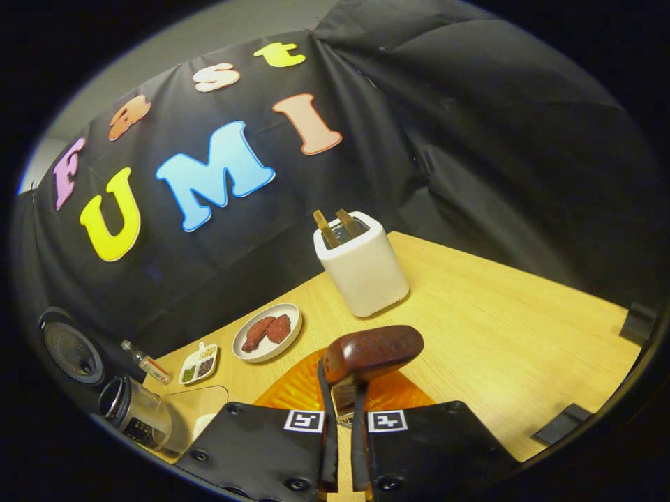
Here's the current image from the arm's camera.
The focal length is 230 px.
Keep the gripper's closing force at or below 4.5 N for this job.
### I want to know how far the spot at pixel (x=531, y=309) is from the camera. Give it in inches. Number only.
9

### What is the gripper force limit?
The gripper's closing force limit is 4.5 N.

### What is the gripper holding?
It seems to be holding a rounded, glossy dark brown object.

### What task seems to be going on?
It looks like a food preparation task.

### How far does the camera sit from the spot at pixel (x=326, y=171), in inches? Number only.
30

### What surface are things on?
A light wood-look tabletop

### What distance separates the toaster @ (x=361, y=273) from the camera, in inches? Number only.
14

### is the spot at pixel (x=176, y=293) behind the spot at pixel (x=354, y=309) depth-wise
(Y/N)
Y

